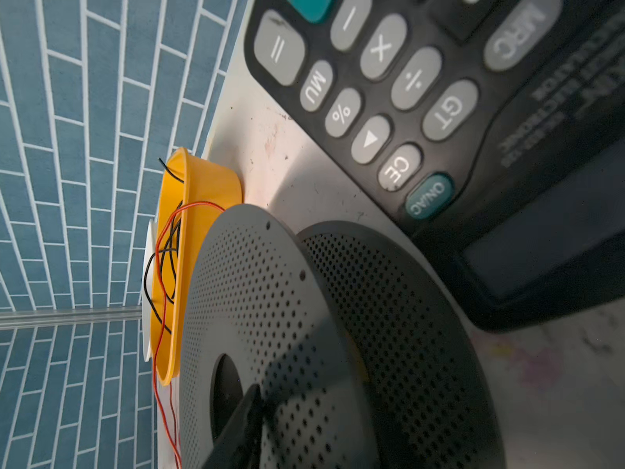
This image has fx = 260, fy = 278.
- Quick one: lateral offset from the jaws to the grey perforated spool located at [250, 304]? Tell me briefly.
- Best guess: 0.9 in left.
- How far is the grey perforated spool located at [250, 304] beyond where the jaws currently end, along the gripper axis? Tell me briefly.
- Around 1.1 in forward.
